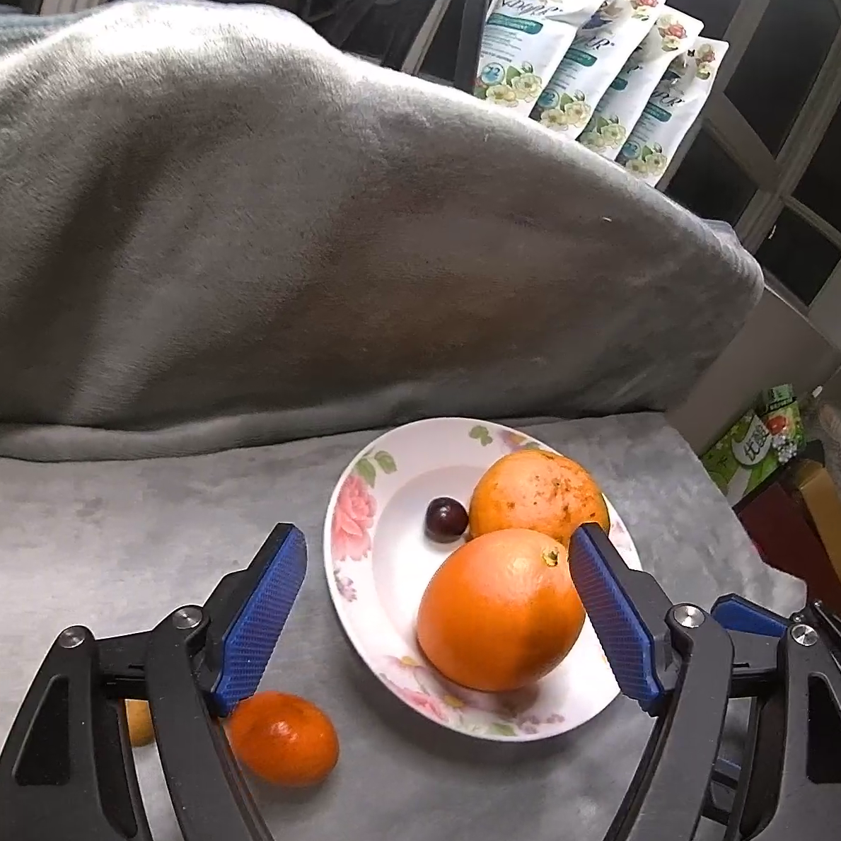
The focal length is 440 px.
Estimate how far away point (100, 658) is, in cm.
5.9
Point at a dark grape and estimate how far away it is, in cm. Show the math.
Position in the image: (445, 519)
Opposite edges: (443, 543), (449, 497)
Apparent span = √((449 - 443)² + (543 - 497)²) = 46 px
Physical span ≈ 2.5 cm
Depth = focal length · physical span / apparent span = 440 · 2.5 / 46 = 23.9 cm
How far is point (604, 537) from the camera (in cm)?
10.6
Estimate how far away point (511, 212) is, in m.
0.189
